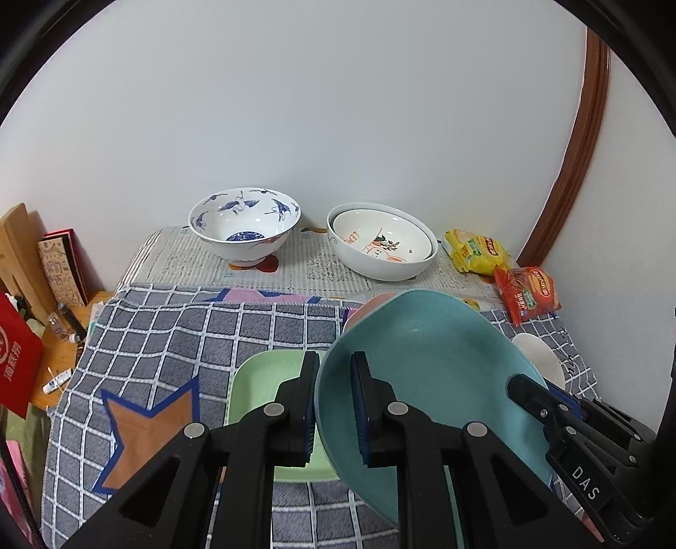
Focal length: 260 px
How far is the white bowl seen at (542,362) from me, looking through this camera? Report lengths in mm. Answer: 298 millimetres
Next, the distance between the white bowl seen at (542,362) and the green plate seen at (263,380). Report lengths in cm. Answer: 40.4 centimetres
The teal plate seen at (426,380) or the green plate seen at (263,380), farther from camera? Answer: The green plate
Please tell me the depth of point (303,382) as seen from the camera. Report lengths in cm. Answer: 9.6 centimetres
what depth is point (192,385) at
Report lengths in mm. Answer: 243 millimetres
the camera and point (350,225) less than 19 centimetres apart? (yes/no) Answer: No
